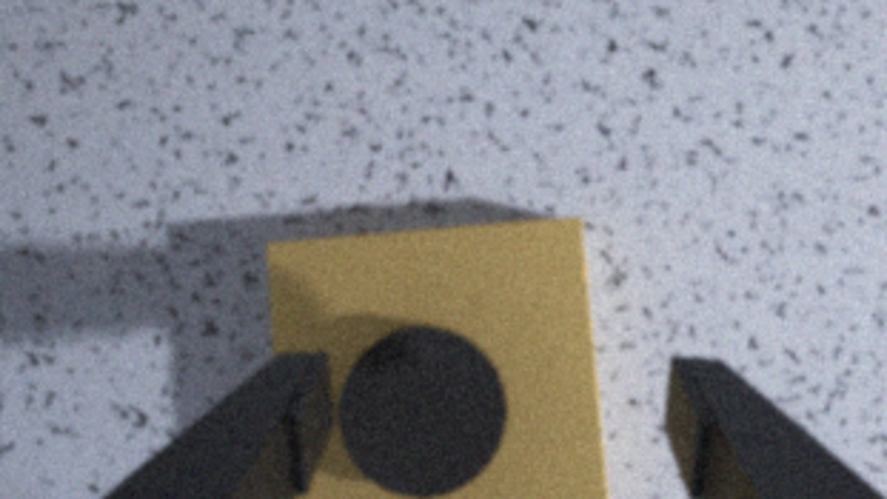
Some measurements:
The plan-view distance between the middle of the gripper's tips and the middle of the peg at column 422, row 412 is 20 millimeters.
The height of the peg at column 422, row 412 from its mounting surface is 8 millimeters.
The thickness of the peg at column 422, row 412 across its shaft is 40 millimeters.
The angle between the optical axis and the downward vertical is 3°.
